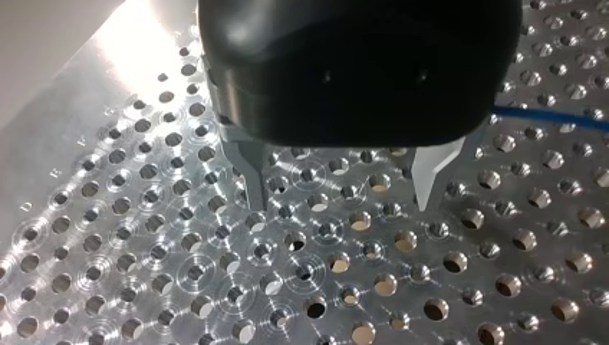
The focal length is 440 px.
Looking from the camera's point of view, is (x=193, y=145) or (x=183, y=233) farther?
(x=193, y=145)

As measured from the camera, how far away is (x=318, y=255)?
0.179m

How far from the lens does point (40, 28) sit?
269mm

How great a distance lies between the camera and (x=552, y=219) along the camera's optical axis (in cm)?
17.4

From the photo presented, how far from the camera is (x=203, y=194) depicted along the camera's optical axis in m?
0.199

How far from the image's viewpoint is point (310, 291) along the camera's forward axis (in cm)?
17.2

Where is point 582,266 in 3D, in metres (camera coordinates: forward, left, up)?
(0.165, -0.103, -0.030)

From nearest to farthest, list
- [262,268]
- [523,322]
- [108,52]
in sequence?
[523,322] → [262,268] → [108,52]

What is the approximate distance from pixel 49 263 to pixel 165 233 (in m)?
0.052

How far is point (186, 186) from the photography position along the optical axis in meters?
0.203

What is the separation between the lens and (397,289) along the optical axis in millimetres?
169

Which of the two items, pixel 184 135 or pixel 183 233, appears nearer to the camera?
pixel 183 233

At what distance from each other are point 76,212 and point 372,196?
13.6 centimetres

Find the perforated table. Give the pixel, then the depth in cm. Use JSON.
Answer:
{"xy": [144, 237], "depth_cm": 19.2}

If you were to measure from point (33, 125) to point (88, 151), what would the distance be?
0.040 metres

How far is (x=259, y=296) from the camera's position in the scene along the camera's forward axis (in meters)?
0.174

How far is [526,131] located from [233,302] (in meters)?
0.147

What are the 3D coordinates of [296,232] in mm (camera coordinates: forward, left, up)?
(185, 5, -20)
